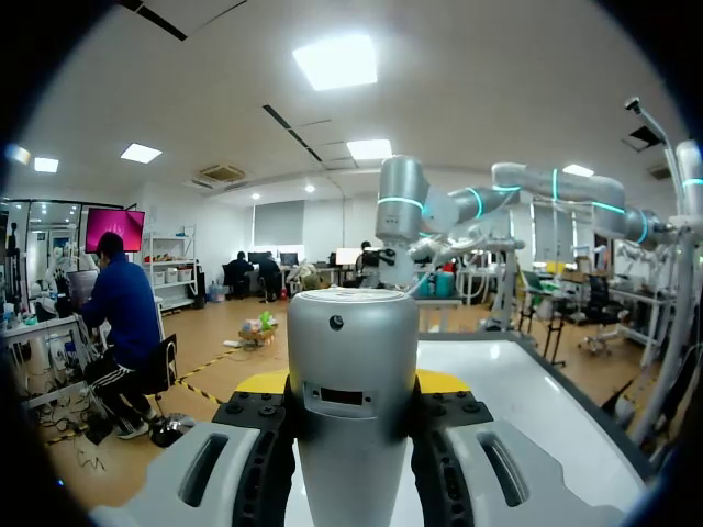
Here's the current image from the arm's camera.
Q: Camera-to-probe near (352,374) range (m)? Reply in plain English.
A: Depth: 0.07 m.
Q: Camera-to-point (186,129) range (m)? Reply in plain English.
A: Depth: 1.82 m.
Q: Camera-to-point (189,295) range (m)? Reply in plain English.
A: Depth: 3.97 m.
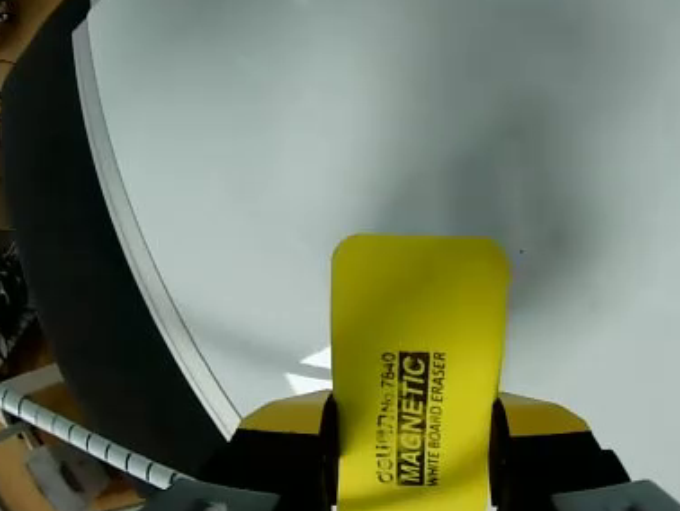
Q: Camera-to-board near (423,63) range (m)? Reply in plain English.
A: Depth: 0.16 m.
Q: Camera-to-eraser near (421,315) range (m)? Reply in plain English.
A: Depth: 0.09 m.
Q: Camera-to-point (148,13) range (m)? Reply in plain English.
A: Depth: 0.19 m.
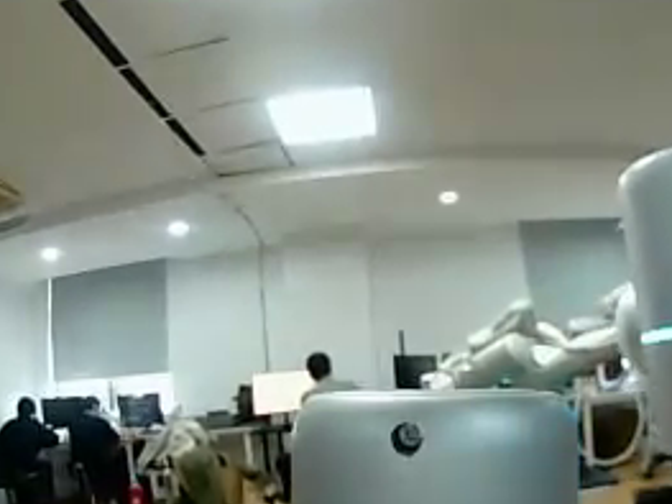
Q: Camera-to-point (652,162) range (m)? Reply in plain English.
A: Depth: 0.28 m.
Q: Camera-to-point (118,200) range (m)? Reply in plain English.
A: Depth: 4.03 m.
Q: Camera-to-point (249,200) range (m)? Reply in plain English.
A: Depth: 4.24 m.
